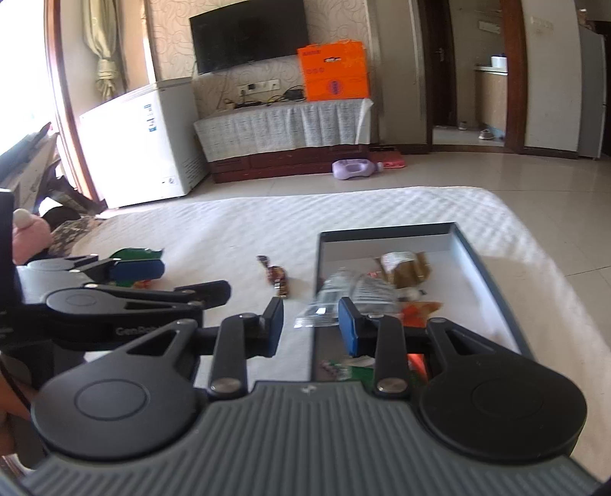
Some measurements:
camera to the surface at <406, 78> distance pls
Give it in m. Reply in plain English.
The surface at <406, 78> lies at roughly 1.881 m from the camera.
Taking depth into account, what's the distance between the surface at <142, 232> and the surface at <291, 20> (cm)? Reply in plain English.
From the surface at <142, 232> to the surface at <291, 20> it is 198.7 cm.
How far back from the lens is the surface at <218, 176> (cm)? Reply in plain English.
In camera coordinates, the surface at <218, 176> has a depth of 205.1 cm.
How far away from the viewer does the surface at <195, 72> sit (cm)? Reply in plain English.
From the viewpoint of this photo, the surface at <195, 72> is 198.5 cm away.
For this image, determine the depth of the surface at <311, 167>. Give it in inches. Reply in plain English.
The camera is separated from the surface at <311, 167> by 77.4 in.
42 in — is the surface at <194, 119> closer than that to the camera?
No
